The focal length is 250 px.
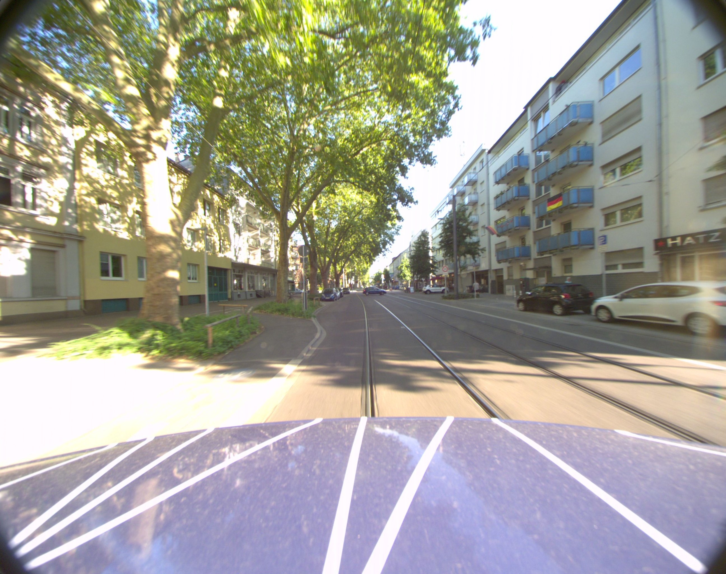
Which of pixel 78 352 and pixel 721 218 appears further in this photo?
pixel 721 218

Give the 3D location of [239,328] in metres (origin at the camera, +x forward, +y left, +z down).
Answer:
(8.86, 4.34, 1.33)

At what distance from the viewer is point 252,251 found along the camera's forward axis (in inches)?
1560

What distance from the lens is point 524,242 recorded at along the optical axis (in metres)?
25.5

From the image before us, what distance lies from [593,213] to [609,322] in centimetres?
1177

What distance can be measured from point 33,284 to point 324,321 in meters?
15.1

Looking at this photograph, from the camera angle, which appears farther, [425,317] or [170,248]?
[425,317]

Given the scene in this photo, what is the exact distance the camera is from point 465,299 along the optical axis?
85.2 ft

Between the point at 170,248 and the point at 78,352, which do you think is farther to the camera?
the point at 170,248

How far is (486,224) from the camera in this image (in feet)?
103

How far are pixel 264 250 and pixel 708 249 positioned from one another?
146ft

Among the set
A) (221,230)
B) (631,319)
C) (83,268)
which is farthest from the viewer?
(221,230)

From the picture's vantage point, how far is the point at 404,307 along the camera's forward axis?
2004cm

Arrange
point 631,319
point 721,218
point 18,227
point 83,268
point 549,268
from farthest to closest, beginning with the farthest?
point 549,268 > point 83,268 > point 18,227 > point 721,218 > point 631,319

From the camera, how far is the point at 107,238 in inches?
651

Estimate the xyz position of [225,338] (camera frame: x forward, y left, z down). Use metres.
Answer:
(7.11, 3.88, 1.34)

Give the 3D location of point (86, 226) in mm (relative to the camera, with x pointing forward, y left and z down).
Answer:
(15309, 16703, -3831)

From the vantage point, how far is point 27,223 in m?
12.7

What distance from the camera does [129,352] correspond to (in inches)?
250

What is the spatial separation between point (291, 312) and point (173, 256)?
20.8ft

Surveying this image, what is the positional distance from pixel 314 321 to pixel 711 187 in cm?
1893

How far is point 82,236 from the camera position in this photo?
49.8ft

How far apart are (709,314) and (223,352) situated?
12.5m
